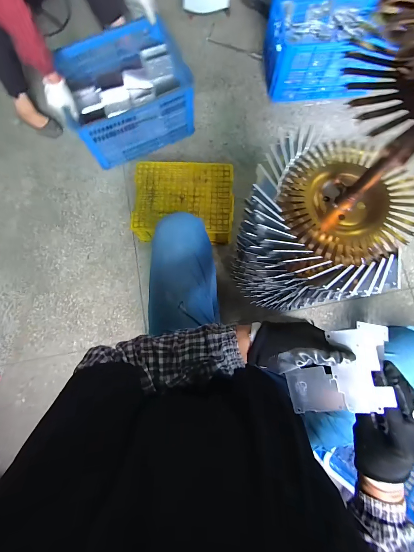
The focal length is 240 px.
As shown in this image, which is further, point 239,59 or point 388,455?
point 239,59

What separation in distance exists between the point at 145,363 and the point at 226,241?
0.734 metres

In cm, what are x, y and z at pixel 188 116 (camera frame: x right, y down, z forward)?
(-7.5, -64.9, 99.6)

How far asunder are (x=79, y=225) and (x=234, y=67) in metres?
0.972

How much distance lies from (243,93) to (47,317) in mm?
1269

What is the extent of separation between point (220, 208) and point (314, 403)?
728 millimetres

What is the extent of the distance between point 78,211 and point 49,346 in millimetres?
564

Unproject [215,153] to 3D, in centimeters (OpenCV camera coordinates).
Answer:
(3.6, -55.5, 110.3)

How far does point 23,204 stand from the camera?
3.397ft

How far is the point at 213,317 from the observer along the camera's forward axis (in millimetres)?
642

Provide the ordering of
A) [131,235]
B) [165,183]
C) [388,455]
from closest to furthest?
[388,455] < [165,183] < [131,235]

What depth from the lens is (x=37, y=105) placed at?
100.5 centimetres

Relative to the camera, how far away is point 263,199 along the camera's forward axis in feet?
1.432

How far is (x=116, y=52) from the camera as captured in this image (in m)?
0.930

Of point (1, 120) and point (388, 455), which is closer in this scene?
point (388, 455)

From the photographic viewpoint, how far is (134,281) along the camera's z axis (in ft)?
3.335

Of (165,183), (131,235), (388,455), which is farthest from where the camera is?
(131,235)

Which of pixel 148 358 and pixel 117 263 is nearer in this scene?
pixel 148 358

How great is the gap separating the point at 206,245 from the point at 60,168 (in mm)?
888

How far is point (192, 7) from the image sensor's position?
1026 millimetres

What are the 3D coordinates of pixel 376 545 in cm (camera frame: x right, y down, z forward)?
(23.0, 36.6, 33.2)

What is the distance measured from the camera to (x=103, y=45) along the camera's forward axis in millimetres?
904

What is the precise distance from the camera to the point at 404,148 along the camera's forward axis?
0.308m
